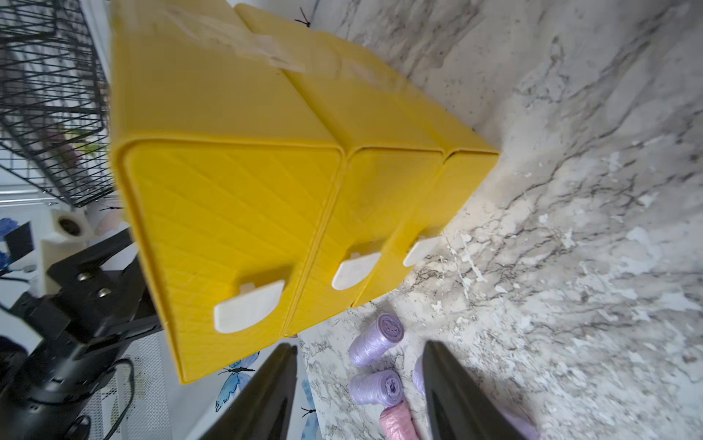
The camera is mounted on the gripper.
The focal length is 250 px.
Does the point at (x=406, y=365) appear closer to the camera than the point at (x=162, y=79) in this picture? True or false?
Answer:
False
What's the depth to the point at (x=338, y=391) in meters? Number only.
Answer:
0.485
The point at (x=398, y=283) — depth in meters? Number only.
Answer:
0.285
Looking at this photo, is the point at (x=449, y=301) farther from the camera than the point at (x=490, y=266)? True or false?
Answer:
True
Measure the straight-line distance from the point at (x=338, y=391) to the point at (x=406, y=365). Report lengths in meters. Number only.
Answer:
0.242
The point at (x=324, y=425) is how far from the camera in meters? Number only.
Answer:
0.563
